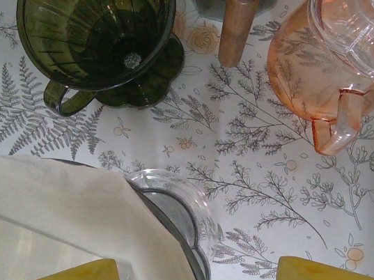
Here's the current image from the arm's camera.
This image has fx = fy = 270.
Operator: Does the wooden handle near <237, 31> lie on the left-hand or right-hand side of the gripper?
[a] right
[b] left
Robot: a
Operator: Side of the dark green dripper near <95, 42> with respect to the end effector: left or right?
[a] left
[b] right
Robot: a
Operator: As seen by the hand camera, should the hand move up or down to line up on the dark green dripper near <95, 42>?
[a] up
[b] down
Robot: a
Operator: What distance along the pointing axis separates the jaws from the wooden handle near <237, 31>?
[a] 0.083 metres
[b] 0.132 metres
Robot: b
